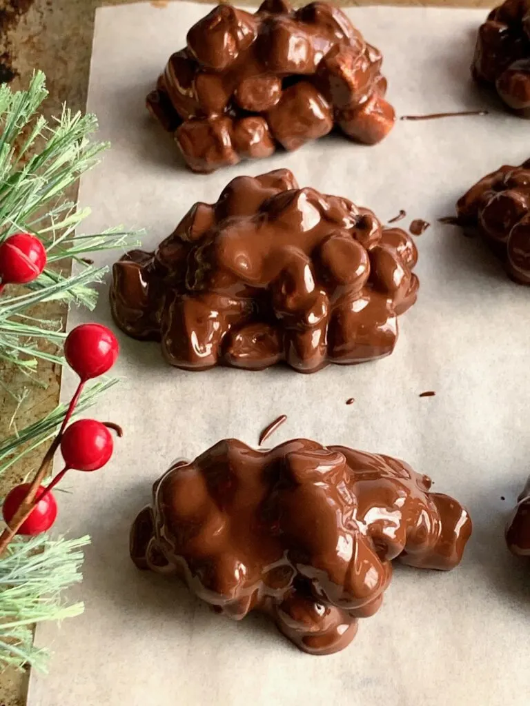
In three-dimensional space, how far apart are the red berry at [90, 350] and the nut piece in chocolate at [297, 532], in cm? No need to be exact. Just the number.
6

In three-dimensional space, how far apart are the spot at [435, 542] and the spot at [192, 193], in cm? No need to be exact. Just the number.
11

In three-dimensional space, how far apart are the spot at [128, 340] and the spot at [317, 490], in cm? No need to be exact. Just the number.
8

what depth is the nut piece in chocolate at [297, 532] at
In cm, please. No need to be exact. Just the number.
25

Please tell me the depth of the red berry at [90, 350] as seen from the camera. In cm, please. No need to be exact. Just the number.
22

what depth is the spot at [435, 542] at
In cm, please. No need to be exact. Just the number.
27

